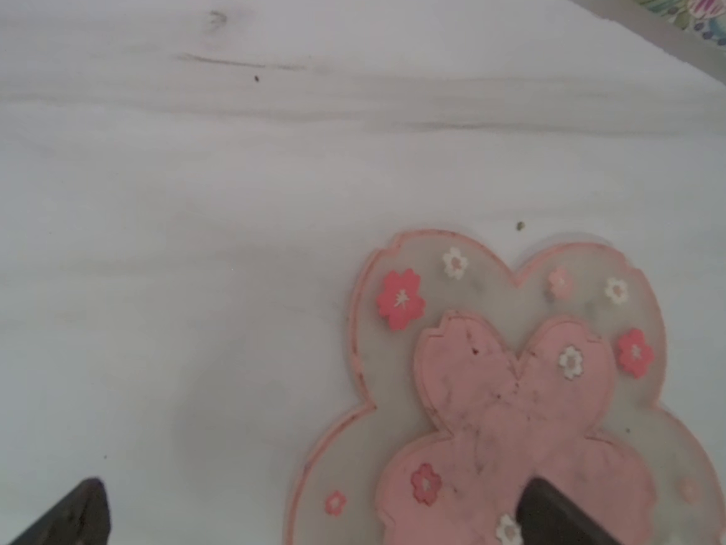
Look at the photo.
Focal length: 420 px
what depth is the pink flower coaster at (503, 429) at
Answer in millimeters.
146 mm.

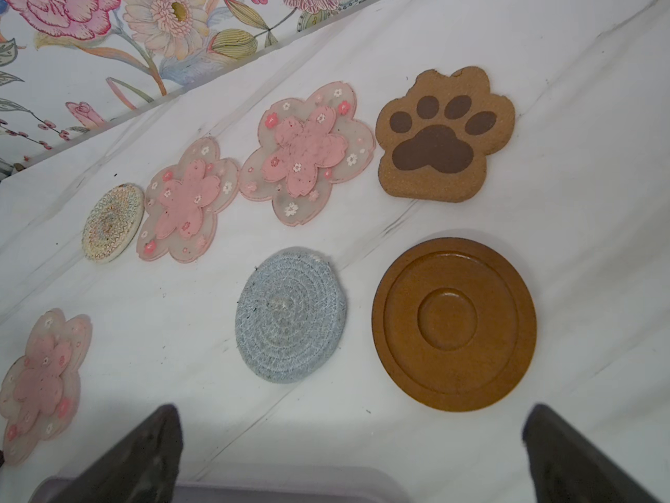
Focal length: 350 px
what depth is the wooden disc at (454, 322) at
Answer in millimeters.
241 mm.

